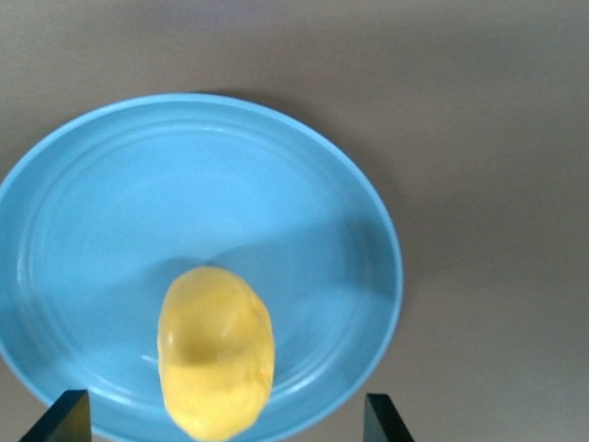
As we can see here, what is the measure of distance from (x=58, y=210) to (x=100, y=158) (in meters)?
0.033

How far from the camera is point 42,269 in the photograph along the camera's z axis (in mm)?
218

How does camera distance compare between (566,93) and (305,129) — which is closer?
(305,129)

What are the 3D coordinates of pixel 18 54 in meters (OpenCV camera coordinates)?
(-0.117, -0.071, 0.190)

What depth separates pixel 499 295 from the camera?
265mm

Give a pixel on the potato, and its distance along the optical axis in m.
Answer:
(217, 352), 0.193 m

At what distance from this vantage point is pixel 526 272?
0.857 ft

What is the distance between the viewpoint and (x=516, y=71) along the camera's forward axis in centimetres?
21.8

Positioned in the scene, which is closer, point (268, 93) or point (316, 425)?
point (268, 93)

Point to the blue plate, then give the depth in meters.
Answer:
[115,231], 0.219 meters

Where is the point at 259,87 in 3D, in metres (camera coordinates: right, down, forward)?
(-0.016, -0.059, 0.207)

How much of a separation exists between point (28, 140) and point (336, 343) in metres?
0.183

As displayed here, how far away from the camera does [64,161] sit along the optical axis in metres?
0.198

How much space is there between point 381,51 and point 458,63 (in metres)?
0.036

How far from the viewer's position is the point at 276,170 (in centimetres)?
21.5

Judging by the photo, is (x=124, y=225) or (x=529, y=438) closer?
(x=124, y=225)

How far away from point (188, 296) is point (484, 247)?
156mm

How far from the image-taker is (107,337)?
0.787 feet

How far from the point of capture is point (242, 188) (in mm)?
218
